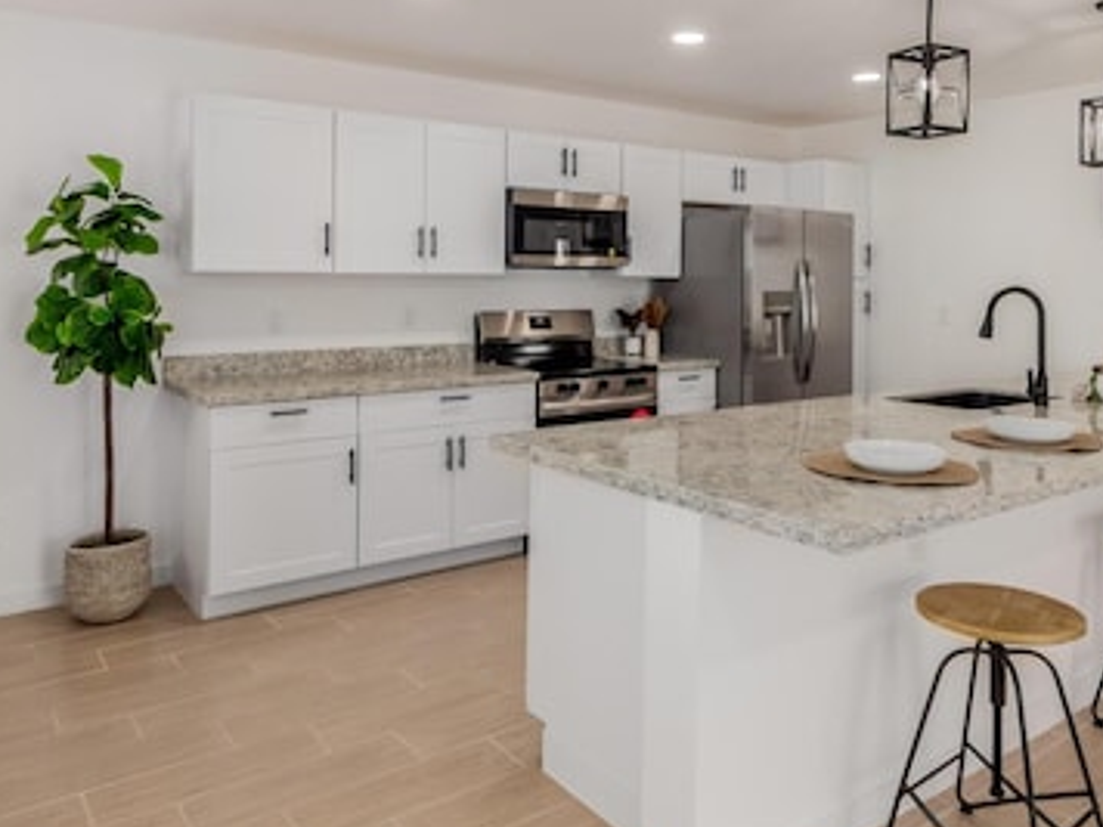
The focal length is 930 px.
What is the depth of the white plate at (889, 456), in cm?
208.4
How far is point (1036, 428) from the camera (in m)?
2.539
